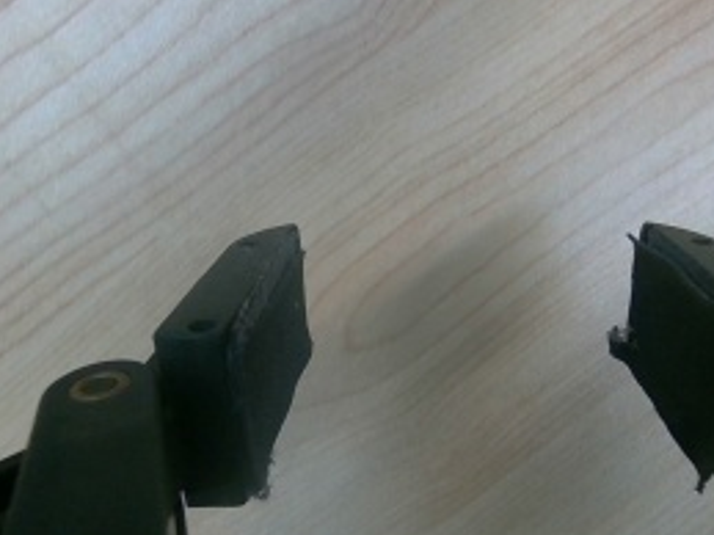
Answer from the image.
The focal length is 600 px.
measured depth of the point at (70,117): 13.8 cm.
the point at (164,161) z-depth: 13.7 cm.
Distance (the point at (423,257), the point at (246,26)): 6.2 cm.
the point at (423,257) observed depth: 13.4 cm.
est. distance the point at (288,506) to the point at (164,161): 8.3 cm.
